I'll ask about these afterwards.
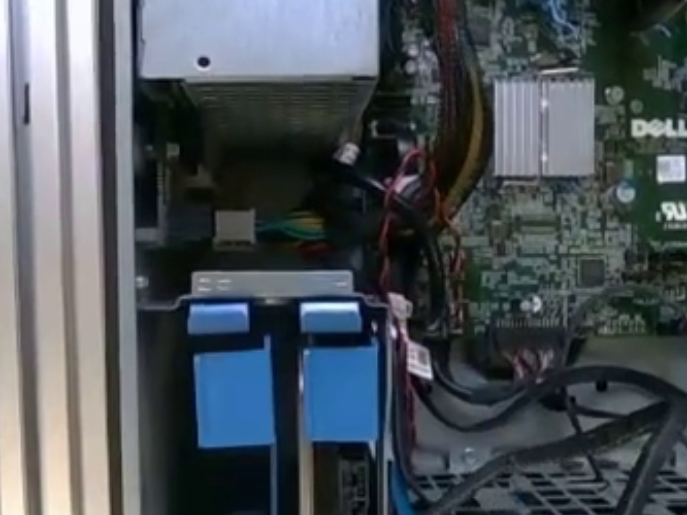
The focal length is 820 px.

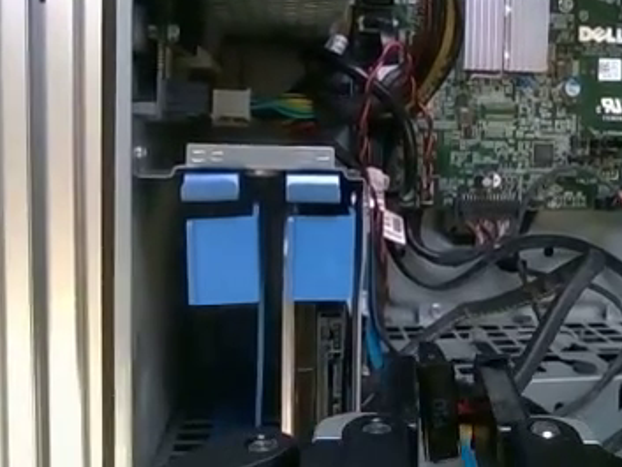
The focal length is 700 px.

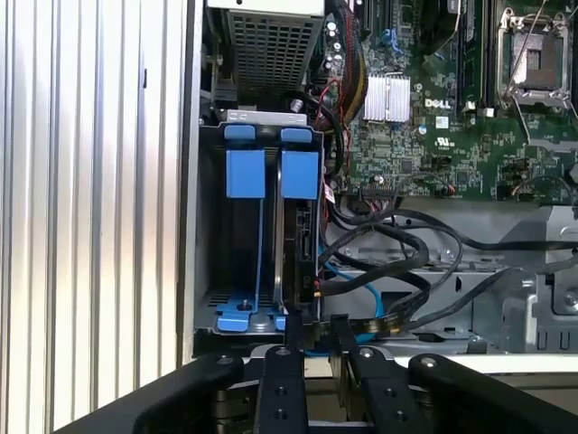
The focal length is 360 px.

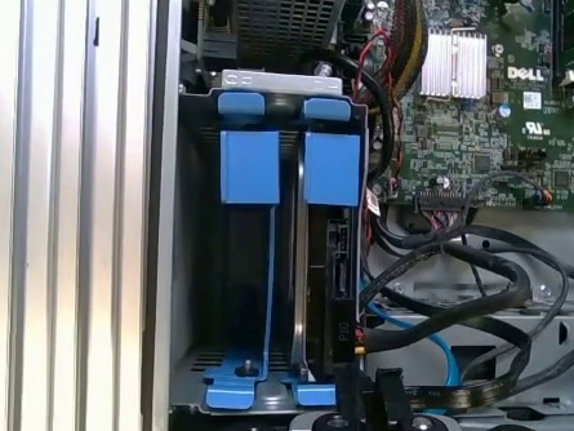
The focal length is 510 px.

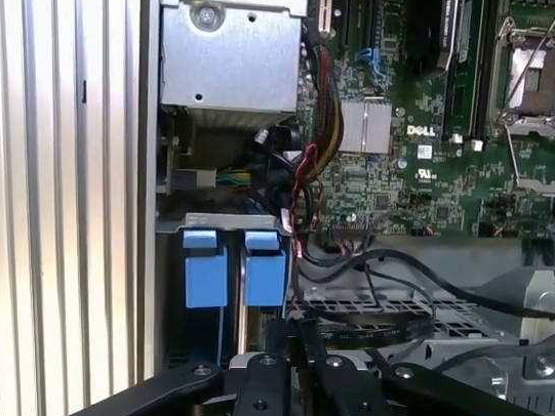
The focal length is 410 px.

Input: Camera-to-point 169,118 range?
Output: 209 mm
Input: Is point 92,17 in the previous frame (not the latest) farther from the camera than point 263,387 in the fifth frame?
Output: yes
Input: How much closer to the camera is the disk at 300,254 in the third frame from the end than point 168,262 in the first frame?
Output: 36 mm
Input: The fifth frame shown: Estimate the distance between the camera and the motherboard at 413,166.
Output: 360 mm
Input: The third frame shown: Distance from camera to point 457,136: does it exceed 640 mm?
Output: no
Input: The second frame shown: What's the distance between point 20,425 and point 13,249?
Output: 89 mm
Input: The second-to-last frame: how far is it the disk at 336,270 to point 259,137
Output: 56 mm
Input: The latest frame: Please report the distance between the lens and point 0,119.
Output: 312 mm
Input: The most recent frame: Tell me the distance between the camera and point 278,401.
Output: 87 mm
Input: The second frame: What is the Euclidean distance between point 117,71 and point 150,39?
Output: 27 mm
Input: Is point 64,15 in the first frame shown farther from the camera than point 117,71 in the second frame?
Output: yes
